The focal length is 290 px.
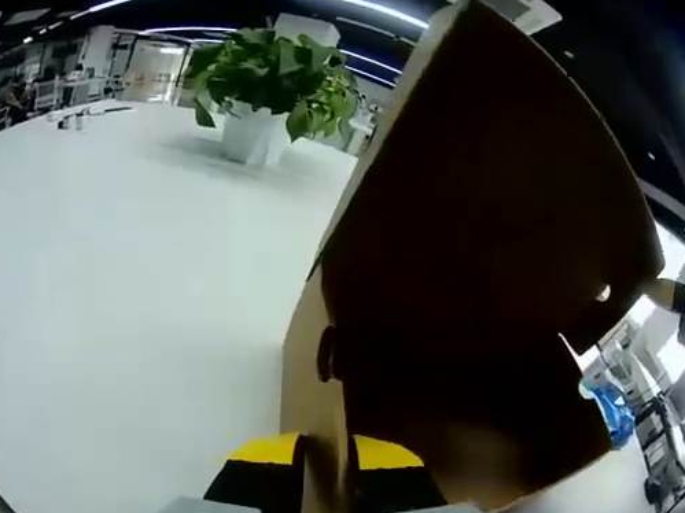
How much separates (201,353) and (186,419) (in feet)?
0.18

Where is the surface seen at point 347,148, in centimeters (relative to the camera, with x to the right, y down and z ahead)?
(7.5, -128.3, 326.9)

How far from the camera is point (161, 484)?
9.6 cm

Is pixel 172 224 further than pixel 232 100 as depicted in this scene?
No

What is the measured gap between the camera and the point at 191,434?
0.13 metres

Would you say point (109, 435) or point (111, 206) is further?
point (111, 206)

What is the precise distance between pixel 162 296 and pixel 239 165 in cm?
39.6

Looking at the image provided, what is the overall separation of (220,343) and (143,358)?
61 mm

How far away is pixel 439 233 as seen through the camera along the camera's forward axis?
0.17 meters

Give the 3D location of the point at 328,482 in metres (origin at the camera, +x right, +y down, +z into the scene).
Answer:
(-0.004, 0.076, 0.077)

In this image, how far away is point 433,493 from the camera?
57mm

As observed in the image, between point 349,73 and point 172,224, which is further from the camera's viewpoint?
point 349,73

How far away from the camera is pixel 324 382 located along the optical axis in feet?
0.38

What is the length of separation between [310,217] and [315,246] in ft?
0.28

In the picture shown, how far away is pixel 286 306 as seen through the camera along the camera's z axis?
0.857 feet

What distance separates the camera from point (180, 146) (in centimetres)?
53.8

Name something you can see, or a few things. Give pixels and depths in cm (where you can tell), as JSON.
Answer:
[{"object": "white table", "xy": [110, 316], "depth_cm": 16.9}, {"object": "shoe box", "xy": [493, 275]}]

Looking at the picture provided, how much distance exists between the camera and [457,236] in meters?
0.17
